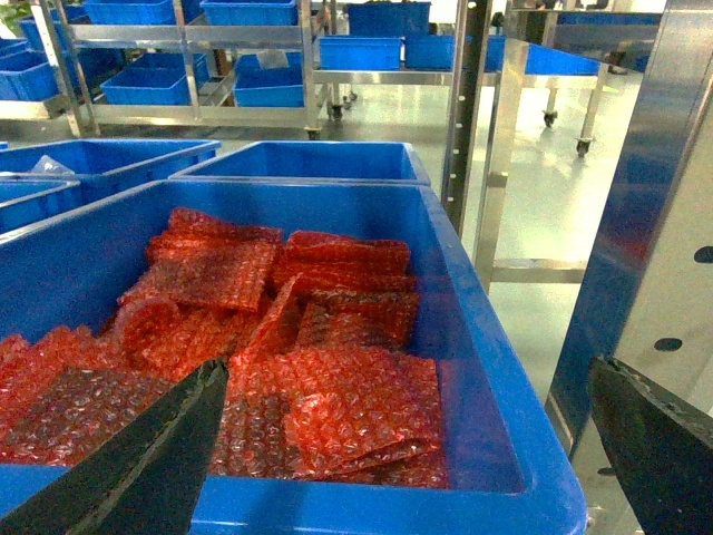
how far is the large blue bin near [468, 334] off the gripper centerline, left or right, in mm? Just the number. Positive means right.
40
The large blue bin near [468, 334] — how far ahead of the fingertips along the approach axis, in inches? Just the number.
3.8
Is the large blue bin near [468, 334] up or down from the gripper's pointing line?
down
